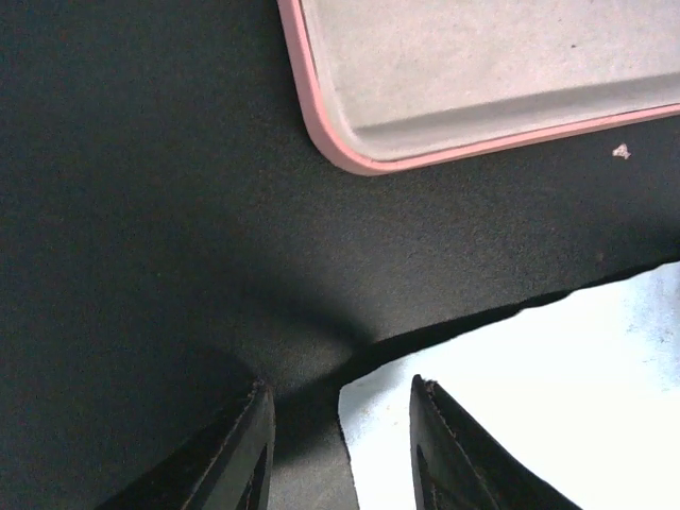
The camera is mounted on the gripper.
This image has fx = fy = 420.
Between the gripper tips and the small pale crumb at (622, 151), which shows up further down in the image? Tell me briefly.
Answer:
In the image, the gripper tips appear further down.
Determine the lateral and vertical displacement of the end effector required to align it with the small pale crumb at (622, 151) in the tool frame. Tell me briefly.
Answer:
Go 8.2 centimetres right and 4.7 centimetres up.
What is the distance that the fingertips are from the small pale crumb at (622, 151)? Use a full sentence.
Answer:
The small pale crumb at (622, 151) lies roughly 10.8 centimetres from the fingertips.
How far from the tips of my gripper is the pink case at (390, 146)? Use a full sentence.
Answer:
Distance from the claw tips to the pink case is estimated at 5.8 centimetres.
